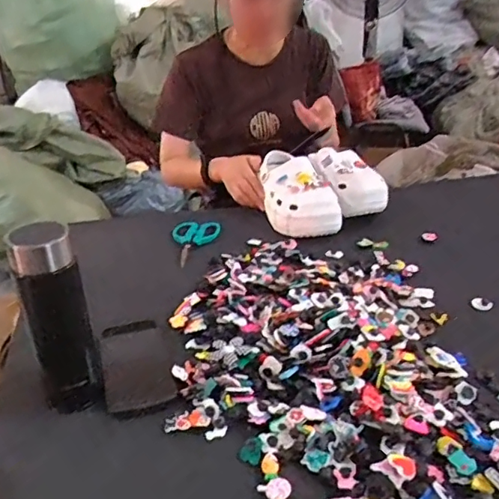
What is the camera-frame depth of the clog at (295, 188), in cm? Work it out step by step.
Edge pixels: (301, 155), (301, 237)
Real span parallel to the image plane ≈ 15.5 cm
Span in the image = 237 - 155 = 82 px
Focal length ≈ 530 px
Distance = focal length * real span / span in the image = 530 * 15.5 / 82 = 100.2 cm
